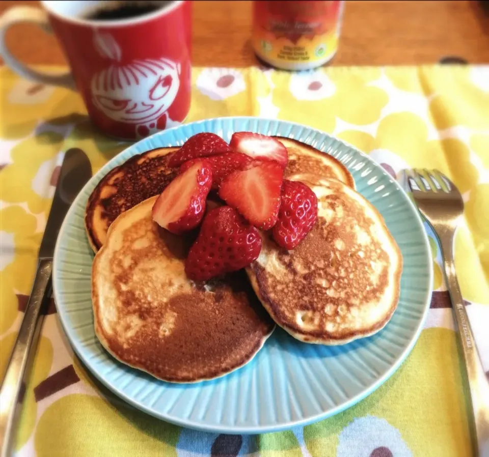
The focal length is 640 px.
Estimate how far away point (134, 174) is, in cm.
41.1
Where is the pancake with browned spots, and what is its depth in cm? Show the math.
Location: (169, 305)
Opposite edges: (99, 250), (244, 363)
Apparent span = √((244 - 99)² + (363 - 250)²) = 184 px
Actual span ≈ 10.1 cm
Depth = focal length × actual span / apparent span = 640 × 10.1 / 184 = 35.1 cm
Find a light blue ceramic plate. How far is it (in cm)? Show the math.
Location: (282, 356)
Opposite edges: (68, 336), (430, 295)
Apparent span = √((430 - 68)² + (336 - 295)²) = 364 px
Actual span ≈ 19.7 cm
Depth = focal length × actual span / apparent span = 640 × 19.7 / 364 = 34.6 cm
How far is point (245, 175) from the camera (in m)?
0.362
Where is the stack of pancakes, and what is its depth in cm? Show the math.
Location: (227, 305)
Opposite edges: (92, 285), (401, 264)
Apparent span = √((401 - 92)² + (285 - 264)²) = 310 px
Actual span ≈ 17.4 cm
Depth = focal length × actual span / apparent span = 640 × 17.4 / 310 = 35.9 cm
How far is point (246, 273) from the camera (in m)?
0.363
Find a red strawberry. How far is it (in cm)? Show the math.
Location: (222, 245)
Opposite edges: (188, 276), (247, 222)
Apparent span = √((247 - 188)² + (276 - 222)²) = 80 px
Actual span ≈ 4.3 cm
Depth = focal length × actual span / apparent span = 640 × 4.3 / 80 = 34.4 cm
